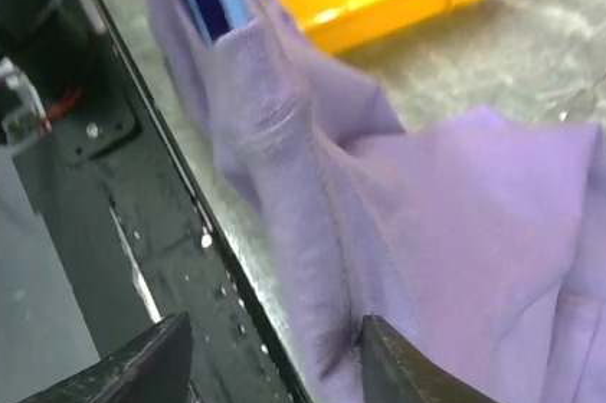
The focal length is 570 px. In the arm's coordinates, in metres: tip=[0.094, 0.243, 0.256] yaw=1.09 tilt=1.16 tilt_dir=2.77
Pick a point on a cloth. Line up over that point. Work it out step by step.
Cloth: at (510, 223)
Spot straight below the gripper: (375, 379)
Gap right in the image ~ 0.088 m
Gap up in the image ~ 0.086 m
Image right, in the arm's axes = (cos(yaw), sin(yaw)) = (cos(1.09), sin(1.09)) = (0.462, 0.887)
Image up, in the arm's axes = (-sin(yaw), cos(yaw)) = (-0.887, 0.462)
Move = gap right * image right + gap up * image up = 0.088 * (0.462, 0.887) + 0.086 * (-0.887, 0.462) = (-0.036, 0.118) m
Target = tip + move = (0.094, 0.243) + (-0.036, 0.118) = (0.058, 0.361) m
Length of the move = sqrt((-0.036)**2 + 0.118**2) = 0.123 m
Lined up before the move (within 0.02 m)? 0.123 >= 0.02, so no
